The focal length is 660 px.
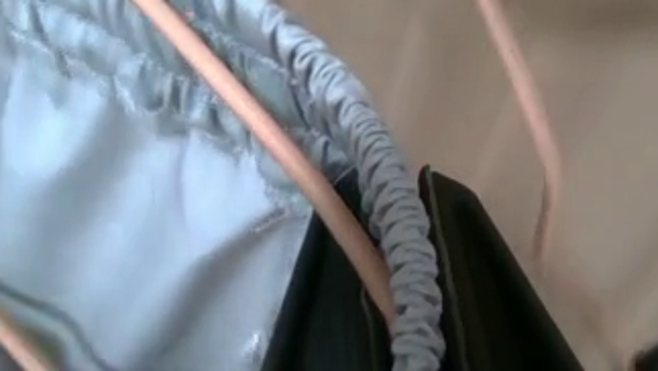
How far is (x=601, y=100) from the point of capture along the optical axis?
52.1 cm

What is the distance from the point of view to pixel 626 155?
549 millimetres

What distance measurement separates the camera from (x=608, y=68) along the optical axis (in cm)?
50.2

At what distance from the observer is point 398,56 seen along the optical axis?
21.28 inches

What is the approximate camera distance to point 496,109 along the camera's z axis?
0.547 metres

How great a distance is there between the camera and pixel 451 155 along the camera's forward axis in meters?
0.589

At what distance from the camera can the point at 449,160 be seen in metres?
0.591

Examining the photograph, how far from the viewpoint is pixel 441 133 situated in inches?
22.76
